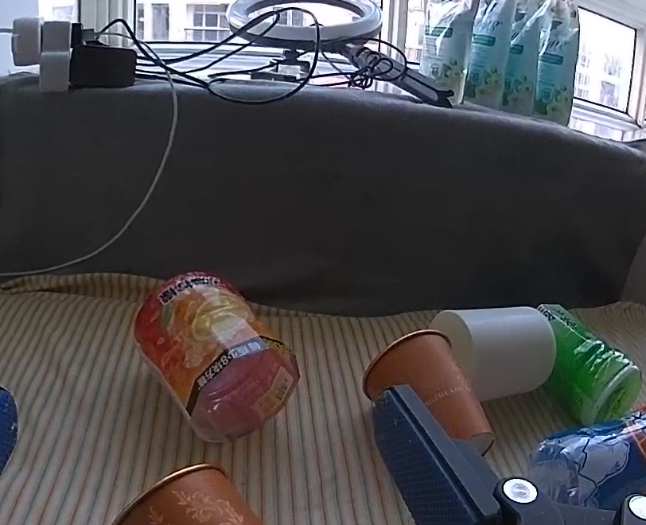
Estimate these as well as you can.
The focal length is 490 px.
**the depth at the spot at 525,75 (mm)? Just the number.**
643

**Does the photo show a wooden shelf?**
no

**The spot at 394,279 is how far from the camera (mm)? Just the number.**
513

